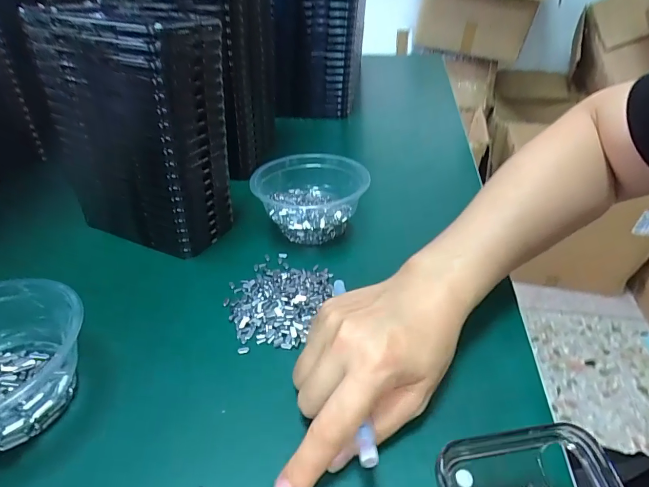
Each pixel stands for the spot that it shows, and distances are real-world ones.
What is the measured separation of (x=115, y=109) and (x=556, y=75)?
2.74m

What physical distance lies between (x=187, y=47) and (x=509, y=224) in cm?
26.2

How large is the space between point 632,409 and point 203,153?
1.29 metres

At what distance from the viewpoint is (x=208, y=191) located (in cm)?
37.0

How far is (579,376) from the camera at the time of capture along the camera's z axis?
1.18 metres

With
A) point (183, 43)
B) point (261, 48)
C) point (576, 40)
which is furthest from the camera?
point (576, 40)

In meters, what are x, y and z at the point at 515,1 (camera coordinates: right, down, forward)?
(0.895, -1.129, 1.908)

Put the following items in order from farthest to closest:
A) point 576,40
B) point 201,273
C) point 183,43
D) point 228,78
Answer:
point 576,40 > point 228,78 > point 201,273 > point 183,43

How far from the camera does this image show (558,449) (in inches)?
7.40

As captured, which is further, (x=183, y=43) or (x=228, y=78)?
(x=228, y=78)

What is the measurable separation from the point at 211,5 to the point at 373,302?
0.34 m

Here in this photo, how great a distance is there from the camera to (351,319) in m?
0.23

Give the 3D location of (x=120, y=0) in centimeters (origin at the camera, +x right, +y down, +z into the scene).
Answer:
(-20.8, -24.8, 41.7)

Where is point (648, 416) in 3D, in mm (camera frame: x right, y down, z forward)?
(847, 453, 1069)

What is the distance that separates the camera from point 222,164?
1.235 ft

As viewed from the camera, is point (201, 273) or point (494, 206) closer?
point (494, 206)

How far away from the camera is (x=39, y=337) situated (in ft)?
0.91

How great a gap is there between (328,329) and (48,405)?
0.17 metres

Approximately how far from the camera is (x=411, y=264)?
27.9cm

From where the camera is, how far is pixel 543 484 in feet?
0.59

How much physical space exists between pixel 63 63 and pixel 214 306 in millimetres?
231

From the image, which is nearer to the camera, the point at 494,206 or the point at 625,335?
the point at 494,206

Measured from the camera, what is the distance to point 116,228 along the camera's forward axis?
0.41m
